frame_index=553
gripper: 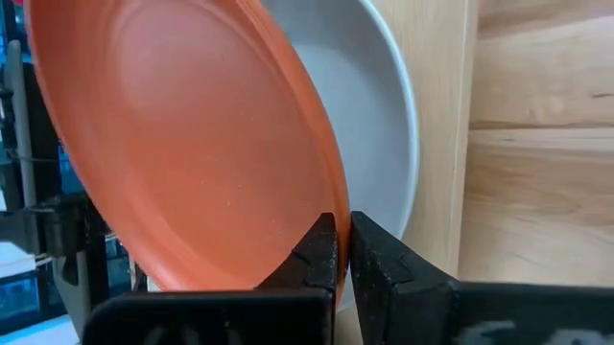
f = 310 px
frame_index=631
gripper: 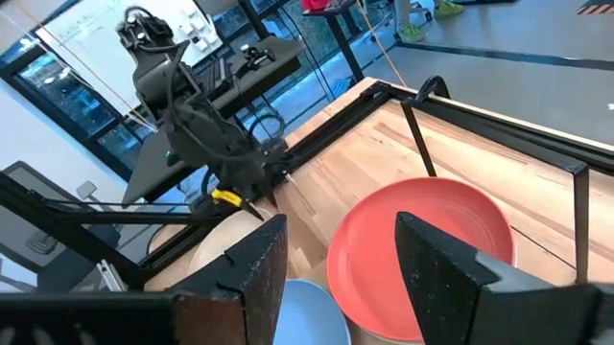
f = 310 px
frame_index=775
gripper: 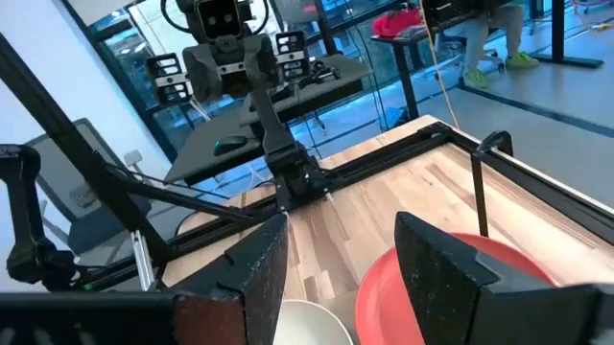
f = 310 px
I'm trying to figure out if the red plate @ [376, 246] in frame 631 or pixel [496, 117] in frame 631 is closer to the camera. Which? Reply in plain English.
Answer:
Of the red plate @ [376, 246] in frame 631 and pixel [496, 117] in frame 631, nearest the camera position is the red plate @ [376, 246] in frame 631.
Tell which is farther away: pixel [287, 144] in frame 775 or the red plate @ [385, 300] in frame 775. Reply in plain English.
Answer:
For pixel [287, 144] in frame 775 versus the red plate @ [385, 300] in frame 775, the deeper object is pixel [287, 144] in frame 775.
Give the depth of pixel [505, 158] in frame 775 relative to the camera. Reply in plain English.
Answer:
The range from the camera to pixel [505, 158] in frame 775 is 58.5 centimetres.
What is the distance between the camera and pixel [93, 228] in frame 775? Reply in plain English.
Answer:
Measured from the camera, pixel [93, 228] in frame 775 is 201.4 centimetres away.
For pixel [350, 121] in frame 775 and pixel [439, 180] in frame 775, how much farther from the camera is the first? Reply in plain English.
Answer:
The front-to-back separation from pixel [439, 180] in frame 775 back to pixel [350, 121] in frame 775 is 278.3 centimetres.
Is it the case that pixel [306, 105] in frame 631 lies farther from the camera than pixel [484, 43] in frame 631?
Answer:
Yes.
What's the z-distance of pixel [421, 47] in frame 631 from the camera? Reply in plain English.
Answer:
Relative to the camera, pixel [421, 47] in frame 631 sits at a depth of 307.2 centimetres.
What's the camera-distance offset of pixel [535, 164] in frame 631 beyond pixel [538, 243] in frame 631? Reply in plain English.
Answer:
Measured from the camera, pixel [535, 164] in frame 631 sits behind pixel [538, 243] in frame 631 by 12.0 centimetres.
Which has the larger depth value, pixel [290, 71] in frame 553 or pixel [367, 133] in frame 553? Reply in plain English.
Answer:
Depth comparison of pixel [290, 71] in frame 553 and pixel [367, 133] in frame 553: the farther is pixel [367, 133] in frame 553.
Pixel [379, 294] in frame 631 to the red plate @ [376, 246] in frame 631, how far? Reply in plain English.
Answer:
A string stretched from pixel [379, 294] in frame 631 to the red plate @ [376, 246] in frame 631 would measure 6.1 centimetres.
